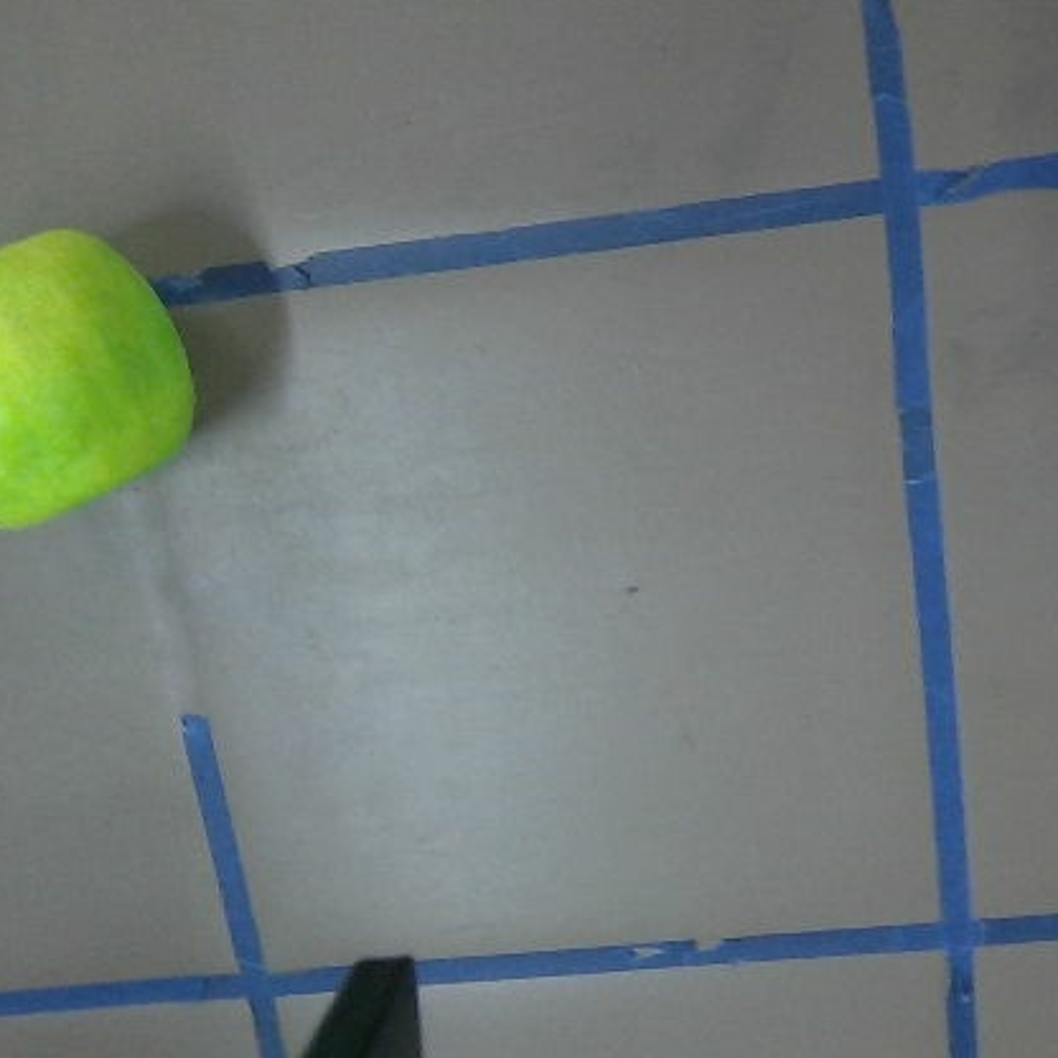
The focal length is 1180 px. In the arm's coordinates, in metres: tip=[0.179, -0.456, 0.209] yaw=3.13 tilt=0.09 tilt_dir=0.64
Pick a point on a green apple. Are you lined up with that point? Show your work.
Green apple: at (26, 367)
Going straight down, the gripper lands at: (772, 621)
Offset right in the image ≈ -0.188 m
Offset up in the image ≈ 0.084 m
Image right, in the arm's axes = (cos(yaw), sin(yaw)) = (cos(3.13), sin(3.13)) = (-1.000, 0.012)
Image up, in the arm's axes = (-sin(yaw), cos(yaw)) = (-0.012, -1.000)
Move = offset right · image right + offset up · image up = -0.188 · (-1.000, 0.012) + 0.084 · (-0.012, -1.000) = (0.187, -0.086) m
Target = tip + move = (0.179, -0.456) + (0.187, -0.086) = (0.366, -0.542) m
Distance to move = √(0.187² + (-0.086)²) = 0.206 m
Lined up (within 0.02 m)? 0.206 ≥ 0.02, so no
